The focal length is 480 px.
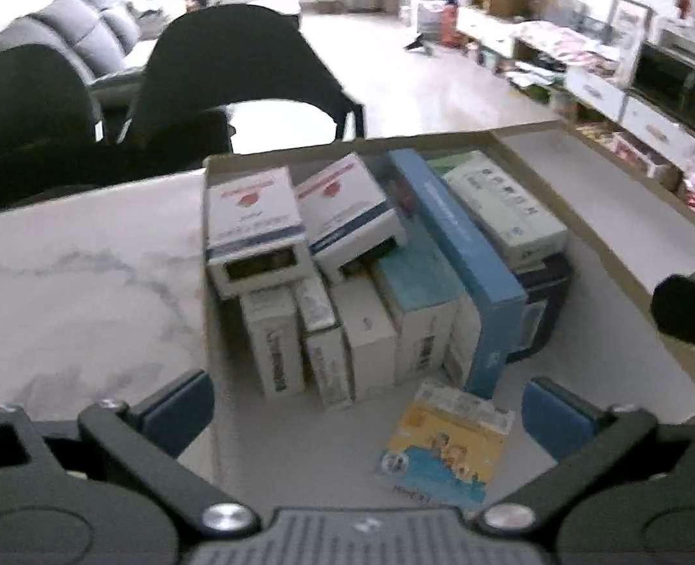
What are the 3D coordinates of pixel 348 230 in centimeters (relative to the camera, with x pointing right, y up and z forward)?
(0.1, 3.0, 28.2)

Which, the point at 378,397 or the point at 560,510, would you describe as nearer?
the point at 560,510

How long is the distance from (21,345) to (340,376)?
0.830ft

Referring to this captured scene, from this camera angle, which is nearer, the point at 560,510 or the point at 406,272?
the point at 560,510

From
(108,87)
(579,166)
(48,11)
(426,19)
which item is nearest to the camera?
(579,166)

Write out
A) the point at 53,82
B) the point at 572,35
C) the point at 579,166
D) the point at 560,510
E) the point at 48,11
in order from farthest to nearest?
the point at 572,35, the point at 48,11, the point at 53,82, the point at 579,166, the point at 560,510

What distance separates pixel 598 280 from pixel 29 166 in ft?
3.48

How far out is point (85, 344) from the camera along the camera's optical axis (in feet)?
1.04

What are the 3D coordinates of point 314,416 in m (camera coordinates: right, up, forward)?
(-0.021, -0.083, 0.292)

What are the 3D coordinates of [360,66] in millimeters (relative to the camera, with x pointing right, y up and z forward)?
(72, 1388, 2903)

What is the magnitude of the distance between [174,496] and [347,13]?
4.94m

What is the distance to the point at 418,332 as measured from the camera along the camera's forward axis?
0.918ft

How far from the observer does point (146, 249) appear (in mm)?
394

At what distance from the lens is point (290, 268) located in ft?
0.85

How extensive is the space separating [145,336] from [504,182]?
0.28 metres

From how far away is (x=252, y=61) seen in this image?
2.895 feet

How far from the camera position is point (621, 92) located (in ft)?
5.70

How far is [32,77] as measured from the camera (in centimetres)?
75.3

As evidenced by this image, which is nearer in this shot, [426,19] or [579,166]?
[579,166]

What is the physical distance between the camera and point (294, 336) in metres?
0.27

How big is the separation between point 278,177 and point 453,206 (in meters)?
0.11

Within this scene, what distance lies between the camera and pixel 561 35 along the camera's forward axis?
6.989ft

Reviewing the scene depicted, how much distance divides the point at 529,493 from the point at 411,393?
245 mm
